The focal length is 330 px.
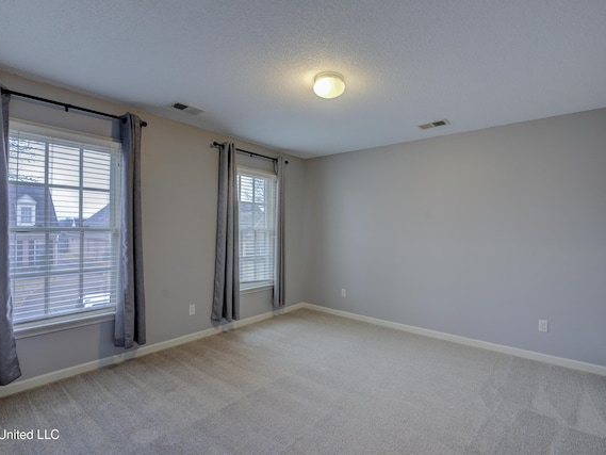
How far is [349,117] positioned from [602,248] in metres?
2.71

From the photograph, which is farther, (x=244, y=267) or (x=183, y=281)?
(x=244, y=267)

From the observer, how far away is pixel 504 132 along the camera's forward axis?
3.55 metres

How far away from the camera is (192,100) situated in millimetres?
3079

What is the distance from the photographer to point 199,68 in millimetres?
2483

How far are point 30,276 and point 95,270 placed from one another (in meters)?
0.48

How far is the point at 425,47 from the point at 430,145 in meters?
2.12

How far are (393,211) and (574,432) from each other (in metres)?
2.83

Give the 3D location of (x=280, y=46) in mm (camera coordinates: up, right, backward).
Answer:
(1195, -146, -2159)

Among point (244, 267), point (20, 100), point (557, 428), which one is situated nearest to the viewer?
point (557, 428)

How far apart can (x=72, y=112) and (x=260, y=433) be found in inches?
121

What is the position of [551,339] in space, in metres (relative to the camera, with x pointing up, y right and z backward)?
(-1.13, 2.51, -3.27)

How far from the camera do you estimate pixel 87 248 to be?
10.0ft

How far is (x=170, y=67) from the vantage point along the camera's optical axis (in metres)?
2.48

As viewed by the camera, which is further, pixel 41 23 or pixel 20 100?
pixel 20 100

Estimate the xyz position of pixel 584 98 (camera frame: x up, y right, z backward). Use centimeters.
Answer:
(113, 247, -283)

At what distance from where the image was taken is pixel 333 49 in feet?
7.13

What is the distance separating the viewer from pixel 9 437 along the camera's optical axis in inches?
83.5

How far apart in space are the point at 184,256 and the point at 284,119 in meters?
1.91

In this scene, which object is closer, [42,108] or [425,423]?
[425,423]

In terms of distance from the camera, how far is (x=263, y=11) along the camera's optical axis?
184 cm

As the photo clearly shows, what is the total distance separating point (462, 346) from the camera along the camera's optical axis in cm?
371

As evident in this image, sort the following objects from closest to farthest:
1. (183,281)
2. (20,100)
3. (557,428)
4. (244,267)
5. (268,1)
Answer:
(268,1), (557,428), (20,100), (183,281), (244,267)
